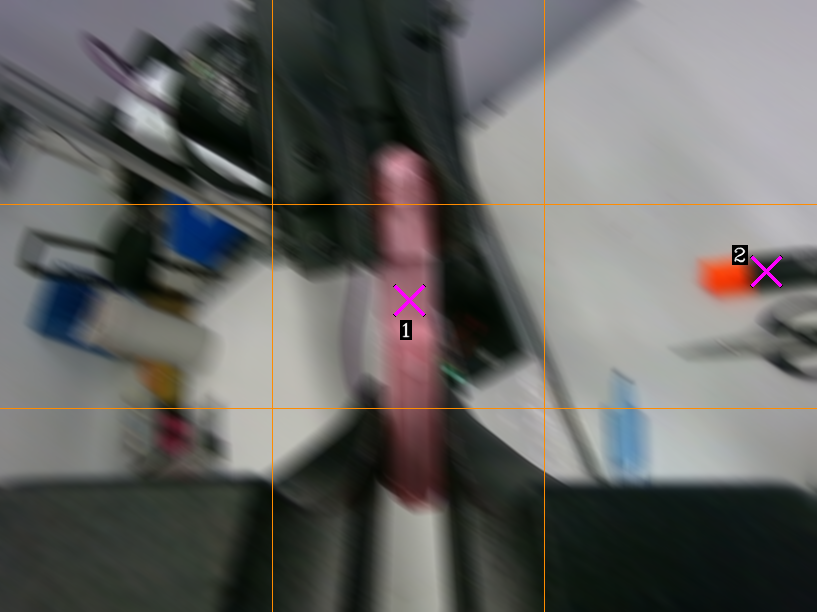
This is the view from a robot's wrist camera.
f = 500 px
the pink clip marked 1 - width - 1.3 cm
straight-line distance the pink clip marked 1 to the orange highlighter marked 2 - 39.5 cm
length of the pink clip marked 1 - 8.2 cm
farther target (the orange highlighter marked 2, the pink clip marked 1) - the orange highlighter
